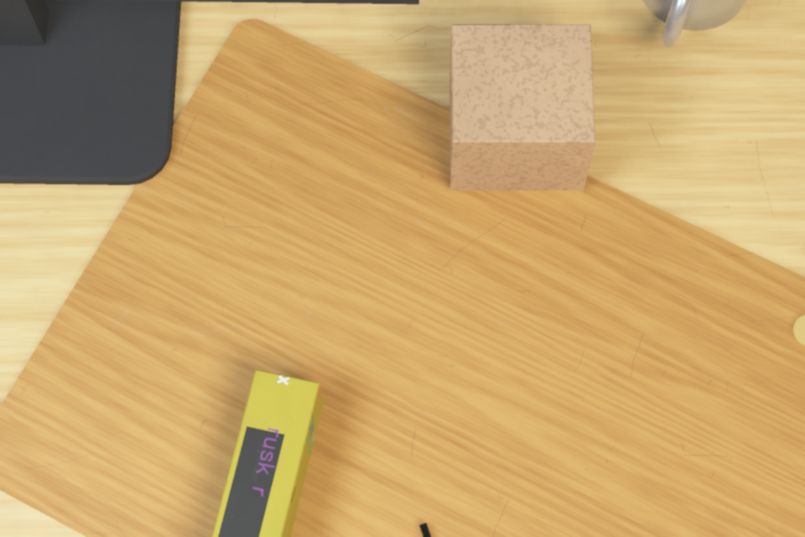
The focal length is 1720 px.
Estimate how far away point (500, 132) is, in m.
0.991
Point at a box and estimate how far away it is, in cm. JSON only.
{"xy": [521, 106], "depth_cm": 99.6}
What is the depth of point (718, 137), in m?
1.074
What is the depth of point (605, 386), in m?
1.018
